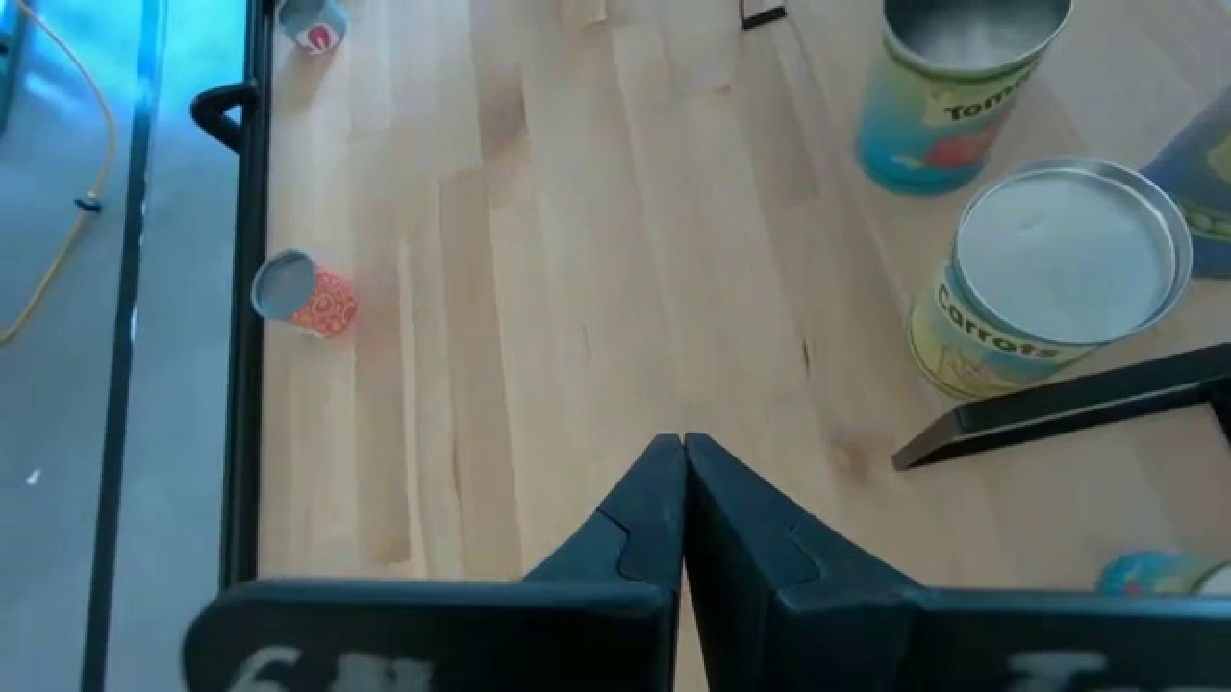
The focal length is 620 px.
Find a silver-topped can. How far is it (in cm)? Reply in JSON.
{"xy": [1066, 270], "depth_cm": 20.8}
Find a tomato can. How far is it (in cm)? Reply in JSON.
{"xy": [954, 66], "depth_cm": 23.7}
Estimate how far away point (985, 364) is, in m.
0.240
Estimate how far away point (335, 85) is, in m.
0.661
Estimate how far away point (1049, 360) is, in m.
0.218
